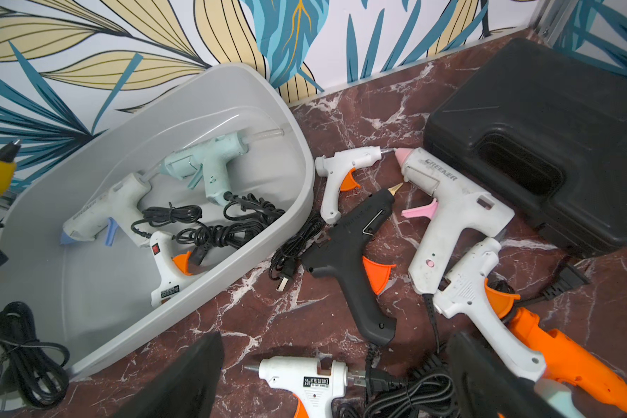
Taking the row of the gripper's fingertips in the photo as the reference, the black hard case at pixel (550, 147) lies above it.
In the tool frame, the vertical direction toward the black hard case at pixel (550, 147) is up.
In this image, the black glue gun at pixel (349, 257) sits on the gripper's right.
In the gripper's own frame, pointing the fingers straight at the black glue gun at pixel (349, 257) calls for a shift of 0.018 metres to the right and 0.096 metres down.
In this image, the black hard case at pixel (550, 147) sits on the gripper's right.
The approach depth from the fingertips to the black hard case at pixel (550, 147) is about 0.204 metres.
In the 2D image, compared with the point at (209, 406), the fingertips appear higher.
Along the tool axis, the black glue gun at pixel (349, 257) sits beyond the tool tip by 0.179 metres.
